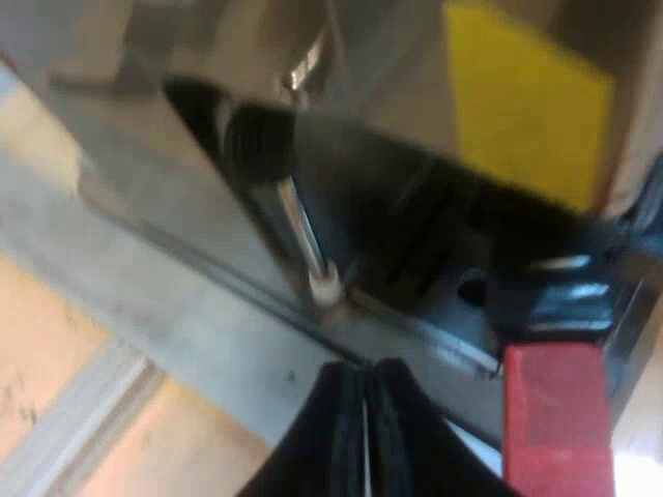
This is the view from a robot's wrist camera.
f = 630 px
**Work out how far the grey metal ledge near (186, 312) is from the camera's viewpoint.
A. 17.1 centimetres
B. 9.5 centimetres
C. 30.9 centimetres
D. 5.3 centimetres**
C. 30.9 centimetres

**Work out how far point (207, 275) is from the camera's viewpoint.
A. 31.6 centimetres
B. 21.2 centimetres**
A. 31.6 centimetres

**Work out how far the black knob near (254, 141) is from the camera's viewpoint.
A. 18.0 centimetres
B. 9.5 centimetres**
A. 18.0 centimetres

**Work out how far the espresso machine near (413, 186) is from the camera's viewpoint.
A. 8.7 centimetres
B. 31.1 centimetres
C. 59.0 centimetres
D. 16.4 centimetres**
B. 31.1 centimetres

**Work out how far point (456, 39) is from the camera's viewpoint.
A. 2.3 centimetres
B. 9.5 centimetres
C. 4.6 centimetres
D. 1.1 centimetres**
B. 9.5 centimetres

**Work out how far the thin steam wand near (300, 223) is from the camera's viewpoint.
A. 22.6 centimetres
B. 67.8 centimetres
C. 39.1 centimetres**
A. 22.6 centimetres

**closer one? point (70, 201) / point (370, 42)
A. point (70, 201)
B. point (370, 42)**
B. point (370, 42)

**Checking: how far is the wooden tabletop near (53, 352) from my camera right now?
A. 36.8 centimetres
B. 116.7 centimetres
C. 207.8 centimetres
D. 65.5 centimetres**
A. 36.8 centimetres

